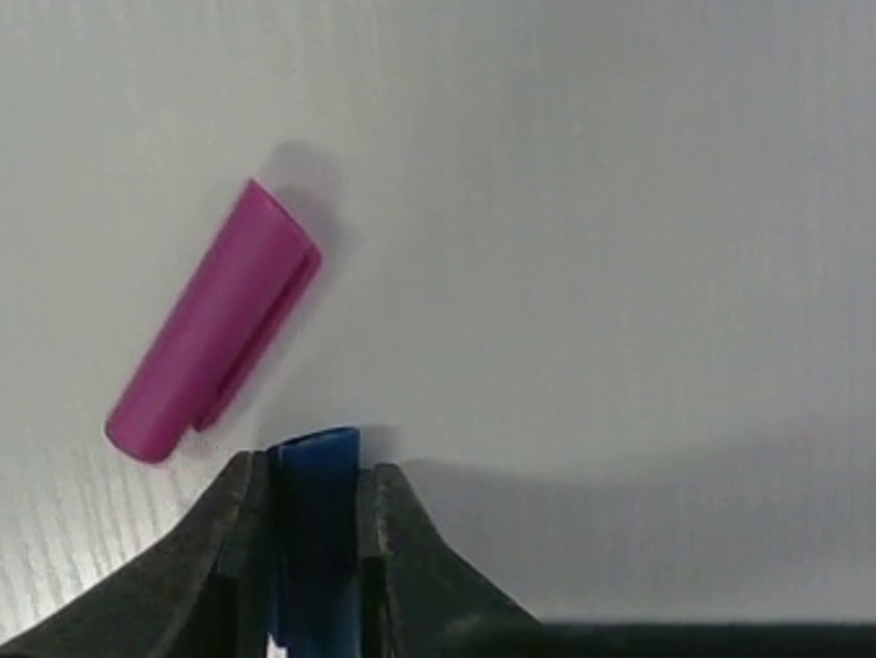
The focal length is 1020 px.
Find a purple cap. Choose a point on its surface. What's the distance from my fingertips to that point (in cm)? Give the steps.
Where the fingertips would meet: pixel (340, 473), depth: about 14.9 cm
Purple cap: pixel (257, 268), depth: about 13.8 cm
Ahead = object depth - fingertip depth = 13.8 - 14.9 = -1.1 cm
Right of the fingertips: about -1.1 cm
Down from the fingertips: about -2.9 cm
Straight-line distance = sqrt(ahead^2 + right^2 + down^2) = sqrt((-1.1)^2 + (-1.1)^2 + (-2.9)^2) = 3.3 cm
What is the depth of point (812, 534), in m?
0.151
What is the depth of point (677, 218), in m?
0.142
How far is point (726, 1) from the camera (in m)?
0.136
